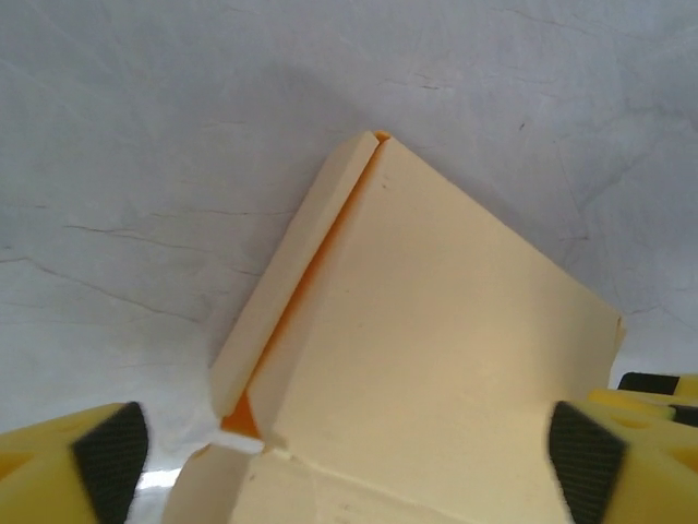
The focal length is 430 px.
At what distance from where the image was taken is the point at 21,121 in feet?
0.446

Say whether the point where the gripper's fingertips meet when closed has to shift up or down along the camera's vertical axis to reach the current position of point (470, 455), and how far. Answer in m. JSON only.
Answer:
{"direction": "down", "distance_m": 0.032}

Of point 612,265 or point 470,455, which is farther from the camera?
point 612,265

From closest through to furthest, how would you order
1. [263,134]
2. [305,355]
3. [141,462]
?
[141,462], [305,355], [263,134]

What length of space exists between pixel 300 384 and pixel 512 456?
94 mm

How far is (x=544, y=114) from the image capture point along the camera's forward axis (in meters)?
0.221

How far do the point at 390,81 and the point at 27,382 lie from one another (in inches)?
7.05

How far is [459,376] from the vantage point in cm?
14.7

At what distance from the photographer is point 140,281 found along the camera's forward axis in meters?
0.153

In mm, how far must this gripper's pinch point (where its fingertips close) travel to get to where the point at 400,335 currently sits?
48

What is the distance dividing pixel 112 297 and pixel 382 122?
5.02 inches

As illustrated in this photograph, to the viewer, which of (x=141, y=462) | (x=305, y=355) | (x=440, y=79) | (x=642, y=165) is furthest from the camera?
(x=642, y=165)

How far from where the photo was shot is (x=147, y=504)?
0.159 metres

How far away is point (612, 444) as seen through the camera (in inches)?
2.83

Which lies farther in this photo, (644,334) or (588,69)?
(644,334)

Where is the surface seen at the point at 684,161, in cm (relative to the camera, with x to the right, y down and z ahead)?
(21.8, -6.5, 27.0)

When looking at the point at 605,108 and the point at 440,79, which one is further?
the point at 605,108

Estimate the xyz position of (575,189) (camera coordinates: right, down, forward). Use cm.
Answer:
(12.8, -4.1, 23.4)

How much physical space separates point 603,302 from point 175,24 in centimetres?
20.8

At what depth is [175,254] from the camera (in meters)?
0.157

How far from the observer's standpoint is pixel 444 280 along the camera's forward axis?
145 millimetres

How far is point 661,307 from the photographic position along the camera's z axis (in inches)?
10.69

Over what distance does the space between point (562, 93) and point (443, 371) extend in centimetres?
17.2

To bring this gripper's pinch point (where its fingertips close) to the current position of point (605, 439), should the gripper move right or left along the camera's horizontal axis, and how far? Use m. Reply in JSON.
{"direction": "right", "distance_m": 0.045}

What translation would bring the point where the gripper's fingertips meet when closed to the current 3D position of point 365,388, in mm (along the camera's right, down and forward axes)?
(6, 2, 36)

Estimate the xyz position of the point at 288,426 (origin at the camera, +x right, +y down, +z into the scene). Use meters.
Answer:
(-0.015, 0.044, 0.116)

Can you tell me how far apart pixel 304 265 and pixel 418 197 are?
44 mm
